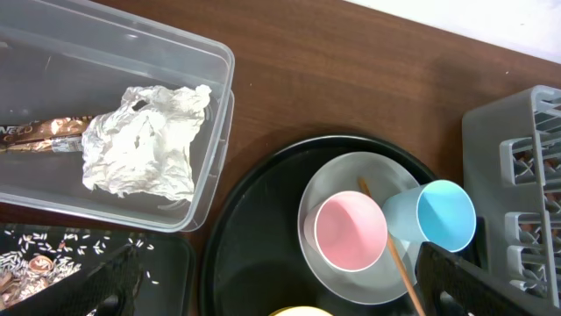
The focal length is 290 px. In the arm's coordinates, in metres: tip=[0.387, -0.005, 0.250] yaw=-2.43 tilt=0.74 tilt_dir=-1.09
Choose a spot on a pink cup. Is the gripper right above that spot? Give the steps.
Pink cup: at (345, 228)
Going straight down, the gripper lands at: (236, 240)
Error right in the picture ≈ 0.109 m
Error up in the picture ≈ 0.014 m
Picture right, in the arm's axes = (cos(yaw), sin(yaw)) = (cos(-2.43), sin(-2.43)) = (-0.757, -0.653)
Picture up, in the arm's axes = (-sin(yaw), cos(yaw)) = (0.653, -0.757)
Move = error right × picture right + error up × picture up = 0.109 × (-0.757, -0.653) + 0.014 × (0.653, -0.757) = (-0.073, -0.082) m
Target = tip + move = (0.387, -0.005) + (-0.073, -0.082) = (0.314, -0.087) m
Distance to move = √((-0.073)² + (-0.082)²) = 0.110 m
Lined up (within 0.02 m)? 0.110 ≥ 0.02, so no
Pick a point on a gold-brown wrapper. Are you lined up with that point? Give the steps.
Gold-brown wrapper: at (53, 135)
Going straight down, the gripper lands at: (236, 240)
Error right in the picture ≈ -0.198 m
Error up in the picture ≈ 0.104 m
Picture right, in the arm's axes = (cos(yaw), sin(yaw)) = (cos(-2.43), sin(-2.43)) = (-0.757, -0.653)
Picture up, in the arm's axes = (-sin(yaw), cos(yaw)) = (0.653, -0.757)
Move = error right × picture right + error up × picture up = -0.198 × (-0.757, -0.653) + 0.104 × (0.653, -0.757) = (0.218, 0.051) m
Target = tip + move = (0.387, -0.005) + (0.218, 0.051) = (0.605, 0.046) m
Distance to move = √(0.218² + 0.051²) = 0.224 m
Lined up (within 0.02 m)? 0.224 ≥ 0.02, so no
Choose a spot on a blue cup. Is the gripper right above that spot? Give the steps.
Blue cup: at (429, 213)
Going straight down, the gripper lands at: (236, 240)
Error right in the picture ≈ 0.229 m
Error up in the picture ≈ 0.033 m
Picture right, in the arm's axes = (cos(yaw), sin(yaw)) = (cos(-2.43), sin(-2.43)) = (-0.757, -0.653)
Picture up, in the arm's axes = (-sin(yaw), cos(yaw)) = (0.653, -0.757)
Move = error right × picture right + error up × picture up = 0.229 × (-0.757, -0.653) + 0.033 × (0.653, -0.757) = (-0.152, -0.175) m
Target = tip + move = (0.387, -0.005) + (-0.152, -0.175) = (0.235, -0.180) m
Distance to move = √((-0.152)² + (-0.175)²) = 0.232 m
Lined up (within 0.02 m)? 0.232 ≥ 0.02, so no
